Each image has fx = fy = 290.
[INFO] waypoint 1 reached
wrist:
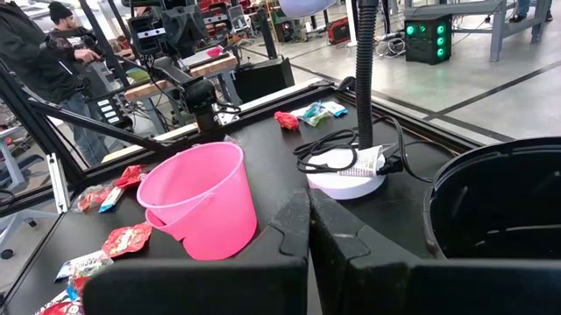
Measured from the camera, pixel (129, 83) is 80.5 in away.
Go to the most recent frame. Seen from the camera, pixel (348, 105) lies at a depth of 27.8 in.
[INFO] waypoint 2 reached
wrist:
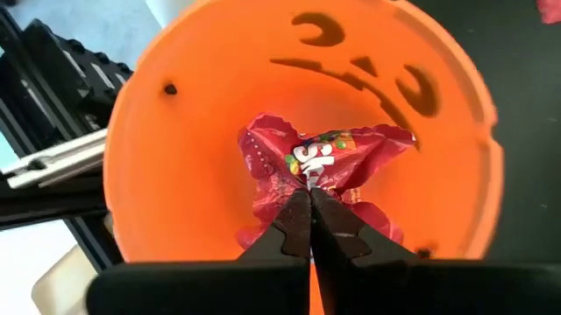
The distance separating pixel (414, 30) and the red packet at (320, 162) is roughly 2.8 in.
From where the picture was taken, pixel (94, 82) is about 13.5 in away.
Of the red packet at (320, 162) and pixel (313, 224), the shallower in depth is pixel (313, 224).
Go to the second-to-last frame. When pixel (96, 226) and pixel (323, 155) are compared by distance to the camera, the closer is pixel (323, 155).
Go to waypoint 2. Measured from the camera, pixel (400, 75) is 6.2 in away.
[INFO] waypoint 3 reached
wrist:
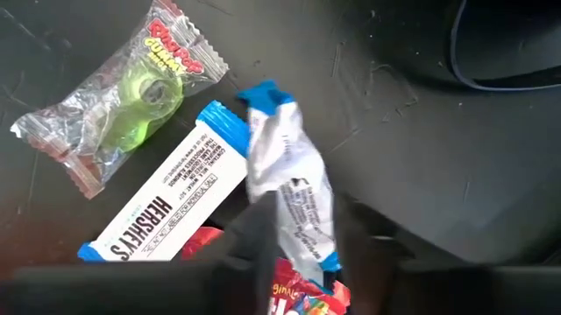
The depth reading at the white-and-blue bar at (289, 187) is 4.2 in.
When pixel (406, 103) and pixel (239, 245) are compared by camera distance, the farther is pixel (406, 103).
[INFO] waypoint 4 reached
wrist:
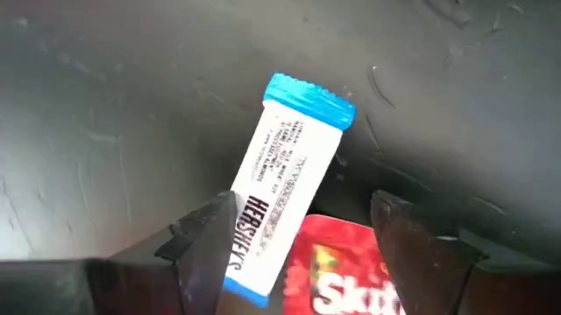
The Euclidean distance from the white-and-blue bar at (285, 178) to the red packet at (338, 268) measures 1.7 in.
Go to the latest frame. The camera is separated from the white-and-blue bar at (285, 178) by 4.1 in.
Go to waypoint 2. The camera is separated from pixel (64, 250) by 12.4 in.
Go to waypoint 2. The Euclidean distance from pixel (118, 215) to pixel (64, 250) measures 9.8 in.
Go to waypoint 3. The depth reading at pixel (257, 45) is 4.9 in.
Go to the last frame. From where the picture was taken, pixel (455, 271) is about 2.5 in away.
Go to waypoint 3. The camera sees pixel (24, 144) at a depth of 4.6 in.
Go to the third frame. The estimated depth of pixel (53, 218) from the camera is 4.8 in.
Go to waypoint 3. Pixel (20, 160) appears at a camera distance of 4.6 in.
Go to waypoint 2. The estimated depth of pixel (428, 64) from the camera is 5.1 in.
